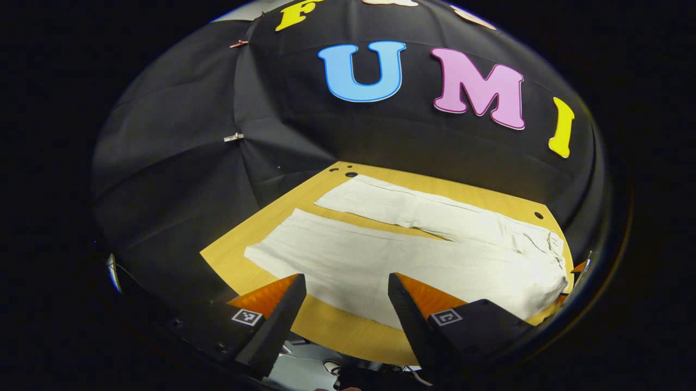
Depth comparison of pixel (400, 224) and pixel (378, 289): the farther is pixel (400, 224).
Behind pixel (268, 214), at a greater camera distance, sits pixel (380, 117), by 7.5 cm.
Of pixel (265, 116) and pixel (444, 254), the shallower in depth is pixel (444, 254).
The z-distance from the camera to pixel (264, 279) is 29.2 cm.
